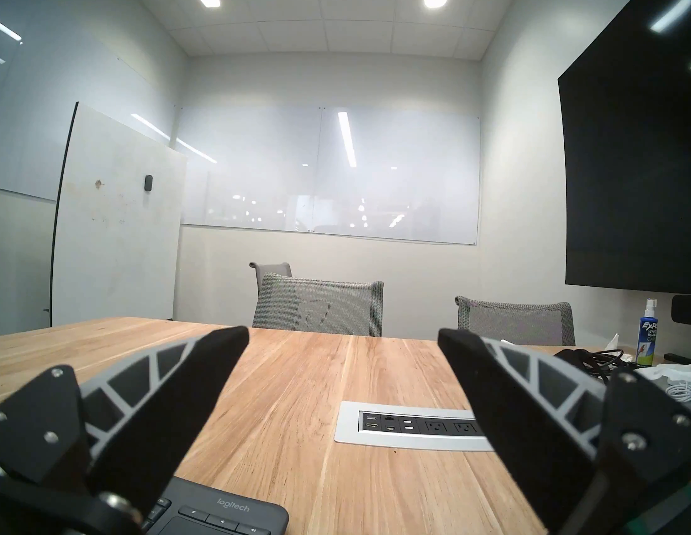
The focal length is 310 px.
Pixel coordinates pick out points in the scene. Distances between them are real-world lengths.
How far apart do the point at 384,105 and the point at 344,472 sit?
3.017m

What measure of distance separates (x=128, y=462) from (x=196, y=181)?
329.8 centimetres

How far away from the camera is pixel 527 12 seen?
1.643m

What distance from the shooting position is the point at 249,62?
284.2 centimetres

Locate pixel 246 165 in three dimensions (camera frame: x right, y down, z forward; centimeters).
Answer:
(-95.4, -98.6, 284.4)

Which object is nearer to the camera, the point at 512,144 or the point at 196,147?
the point at 512,144

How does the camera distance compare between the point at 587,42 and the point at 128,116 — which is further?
the point at 128,116

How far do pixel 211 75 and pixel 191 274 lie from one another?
6.859ft

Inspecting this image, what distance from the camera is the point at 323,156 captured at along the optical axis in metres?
2.787

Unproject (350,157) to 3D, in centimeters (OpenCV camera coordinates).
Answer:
(4.5, -102.4, 276.7)

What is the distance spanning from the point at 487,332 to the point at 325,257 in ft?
6.223

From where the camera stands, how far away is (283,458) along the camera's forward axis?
1.091 ft

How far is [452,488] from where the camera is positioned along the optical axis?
0.963 feet

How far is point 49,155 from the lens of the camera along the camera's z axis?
1.552 m

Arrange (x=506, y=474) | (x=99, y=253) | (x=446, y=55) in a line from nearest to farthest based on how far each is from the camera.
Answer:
(x=506, y=474)
(x=99, y=253)
(x=446, y=55)

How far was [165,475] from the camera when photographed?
0.217 ft

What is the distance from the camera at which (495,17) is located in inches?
81.01

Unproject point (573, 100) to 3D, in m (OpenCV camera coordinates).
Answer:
(0.980, -0.702, 1.109)

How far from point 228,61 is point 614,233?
3.548 meters

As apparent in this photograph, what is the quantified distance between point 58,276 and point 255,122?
7.023 feet

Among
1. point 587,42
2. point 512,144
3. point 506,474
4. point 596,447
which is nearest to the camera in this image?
point 596,447

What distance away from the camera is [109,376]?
63mm

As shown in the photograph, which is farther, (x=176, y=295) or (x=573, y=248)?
(x=176, y=295)
